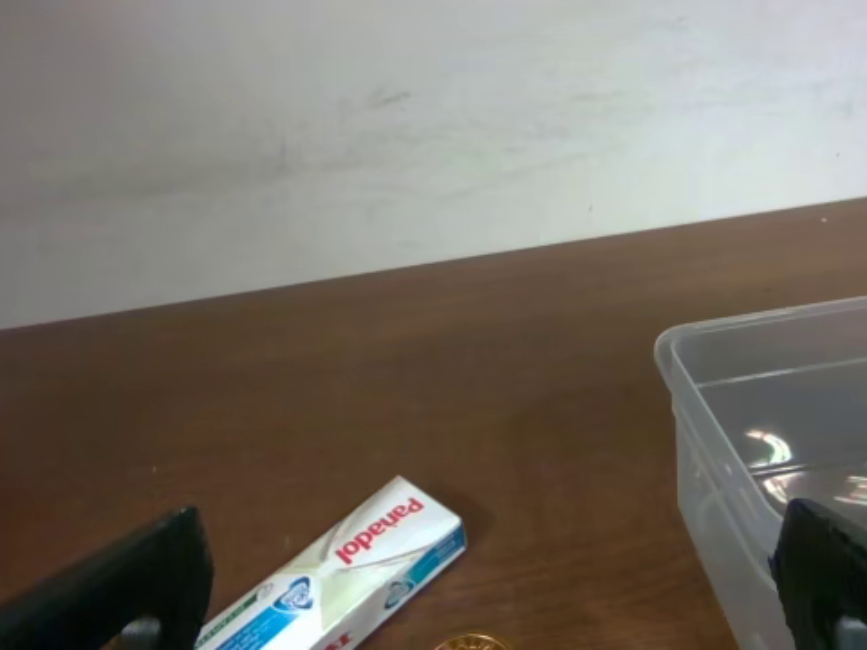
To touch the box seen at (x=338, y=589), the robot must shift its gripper 7 centimetres left, 14 centimetres down and 11 centimetres forward.
